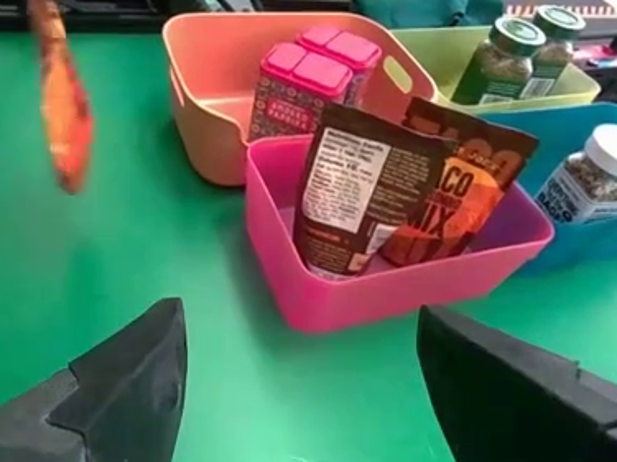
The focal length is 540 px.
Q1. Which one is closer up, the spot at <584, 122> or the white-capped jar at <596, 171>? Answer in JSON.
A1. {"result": "white-capped jar at <596, 171>"}

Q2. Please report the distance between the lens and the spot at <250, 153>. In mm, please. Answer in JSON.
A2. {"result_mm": 357}

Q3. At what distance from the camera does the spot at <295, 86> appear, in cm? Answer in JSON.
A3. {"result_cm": 39.9}

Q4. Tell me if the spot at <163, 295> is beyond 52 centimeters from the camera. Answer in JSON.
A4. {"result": false}

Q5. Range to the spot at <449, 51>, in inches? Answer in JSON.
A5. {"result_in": 22.1}

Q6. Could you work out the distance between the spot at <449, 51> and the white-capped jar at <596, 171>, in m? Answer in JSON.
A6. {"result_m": 0.237}

